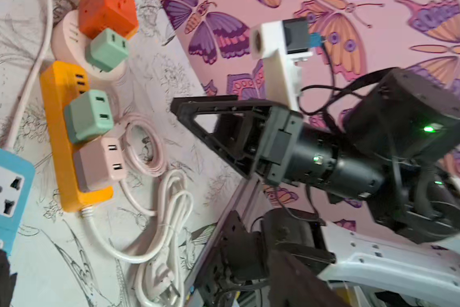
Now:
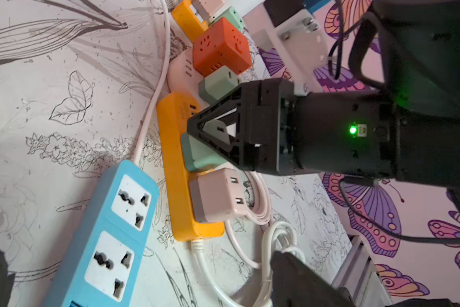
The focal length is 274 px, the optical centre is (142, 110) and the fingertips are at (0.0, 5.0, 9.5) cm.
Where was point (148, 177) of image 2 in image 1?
[21, 159]
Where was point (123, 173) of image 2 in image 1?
out of view
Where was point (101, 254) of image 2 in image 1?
out of view
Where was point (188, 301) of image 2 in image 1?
[80, 264]
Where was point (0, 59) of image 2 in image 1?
out of view
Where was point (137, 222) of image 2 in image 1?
[7, 209]
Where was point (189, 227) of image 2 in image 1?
[75, 198]
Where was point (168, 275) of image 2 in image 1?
[58, 247]
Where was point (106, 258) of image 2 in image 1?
out of view
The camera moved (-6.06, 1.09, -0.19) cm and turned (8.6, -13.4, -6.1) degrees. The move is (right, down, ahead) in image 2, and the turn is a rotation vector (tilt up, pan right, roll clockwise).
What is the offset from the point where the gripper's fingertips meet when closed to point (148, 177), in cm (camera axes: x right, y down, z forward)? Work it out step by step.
Match in image 1: (21, 159)
Lens distortion: small
Corrected for the turn = (21, 159) rotated by (-8.6, 13.4, 6.1) degrees = (82, 188)
Shift in x = 82 − 148 = -66 px
Pixels from centre = 82 − 142 = -60 px
Depth = (focal length × move right − pixels from centre × move ahead) / shift = (274 × (-6.06) − (-60) × (-0.19)) / (-66) = (-1660.44 − 11.4) / (-66) = -1671.84 / (-66) = 25.3 cm
Right of the camera ≈ 0.5 cm
Down from the camera ≈ 5.8 cm
From the fingertips = (right, down, depth) − fingertips = (0.5, 5.8, 25.3) − (0.0, 5.0, 9.5) = (0.5, 0.8, 15.8) cm
Would the fingertips close on that exact spot? no
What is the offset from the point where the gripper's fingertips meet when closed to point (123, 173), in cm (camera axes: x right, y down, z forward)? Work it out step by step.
Match in image 1: out of view, so can't triangulate
Depth by eye ≈ 23.7 cm
Right of the camera ≈ -1.7 cm
Down from the camera ≈ 5.1 cm
From the fingertips = (right, down, depth) − fingertips = (-1.7, 5.1, 23.7) − (0.0, 5.0, 9.5) = (-1.7, 0.1, 14.2) cm
Would the fingertips close on that exact spot? no
